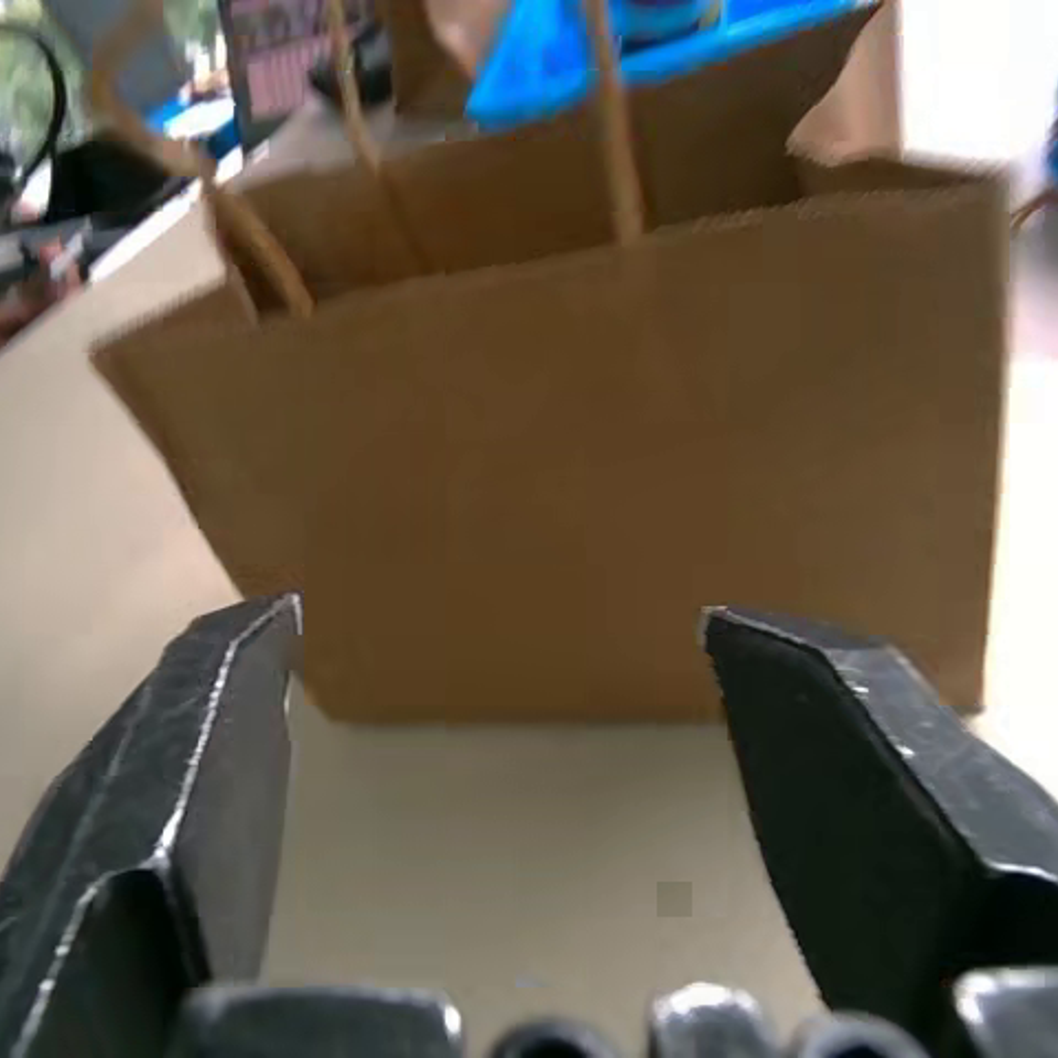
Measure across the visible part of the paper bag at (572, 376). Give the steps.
Actual size ≈ 20.3 cm
Edges: (124, 398), (1004, 355)
Apparent size = √((1004 - 124)² + (398 - 355)²) = 881 px
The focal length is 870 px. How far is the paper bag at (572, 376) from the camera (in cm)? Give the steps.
Depth = focal length × actual size / apparent size = 870 × 20.3 / 881 = 20.0 cm
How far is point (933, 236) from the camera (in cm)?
15.4
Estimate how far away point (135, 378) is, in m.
0.226
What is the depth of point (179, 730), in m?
0.067
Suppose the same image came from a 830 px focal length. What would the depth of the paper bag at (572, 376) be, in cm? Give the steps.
Depth = focal length × actual size / apparent size = 830 × 20.3 / 881 = 19.1 cm
